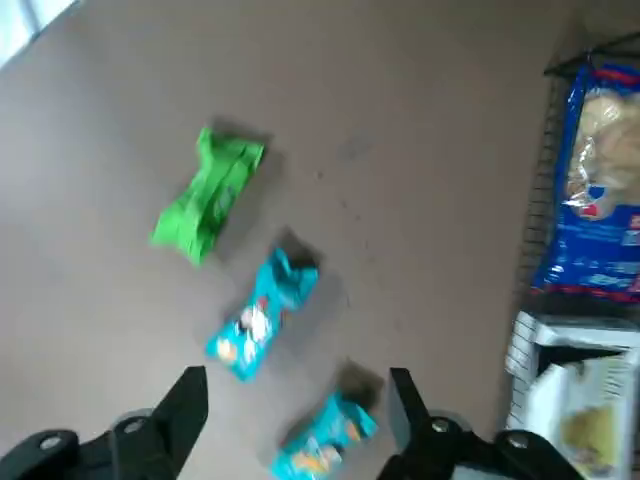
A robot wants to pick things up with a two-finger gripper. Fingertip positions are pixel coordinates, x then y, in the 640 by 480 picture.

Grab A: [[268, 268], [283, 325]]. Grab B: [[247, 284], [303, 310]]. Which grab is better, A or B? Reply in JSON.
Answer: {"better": "B", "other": "finger_hits_object"}

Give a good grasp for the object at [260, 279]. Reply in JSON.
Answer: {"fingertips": [[238, 296], [288, 328]]}

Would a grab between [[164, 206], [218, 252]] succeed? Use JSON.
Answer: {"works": true}

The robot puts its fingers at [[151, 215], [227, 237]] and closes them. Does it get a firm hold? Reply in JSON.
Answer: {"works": true}

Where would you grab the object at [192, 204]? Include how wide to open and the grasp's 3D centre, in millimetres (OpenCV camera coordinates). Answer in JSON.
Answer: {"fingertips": [[165, 204], [223, 239]], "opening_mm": 65, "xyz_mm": [-123, -19, 376]}

